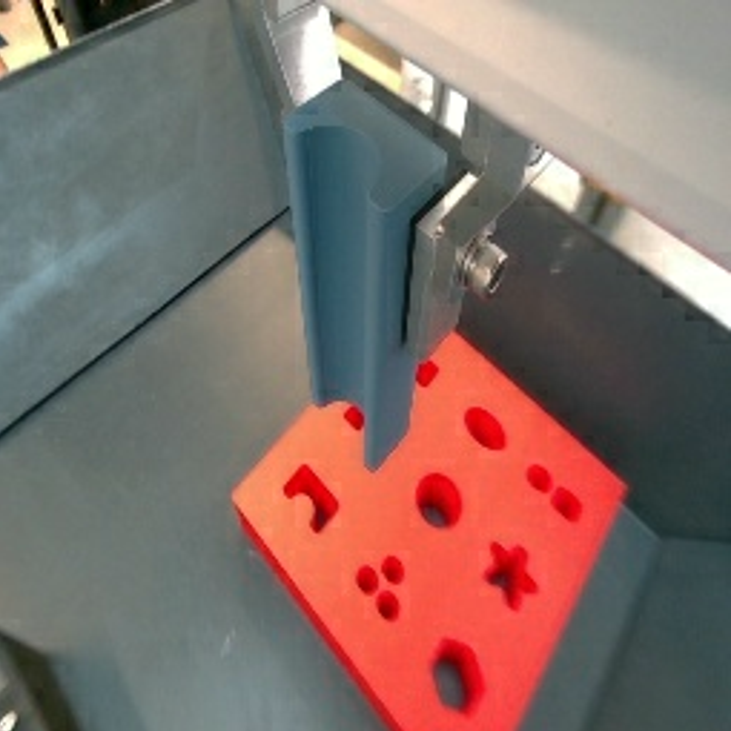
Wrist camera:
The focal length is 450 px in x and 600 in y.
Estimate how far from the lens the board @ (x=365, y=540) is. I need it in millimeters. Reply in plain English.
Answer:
From where the picture was taken, the board @ (x=365, y=540) is about 341 millimeters away.
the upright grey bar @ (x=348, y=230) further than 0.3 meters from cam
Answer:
no
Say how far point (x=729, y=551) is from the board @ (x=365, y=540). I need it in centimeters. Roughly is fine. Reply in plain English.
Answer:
The 3D distance between point (x=729, y=551) and the board @ (x=365, y=540) comes to 29 centimeters.
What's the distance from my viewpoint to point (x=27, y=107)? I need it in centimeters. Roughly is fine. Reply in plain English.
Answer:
Measured from the camera, point (x=27, y=107) is 42 centimeters away.
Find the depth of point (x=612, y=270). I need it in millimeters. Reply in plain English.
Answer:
Looking through the camera, point (x=612, y=270) is about 356 millimeters away.
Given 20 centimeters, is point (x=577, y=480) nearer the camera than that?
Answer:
no
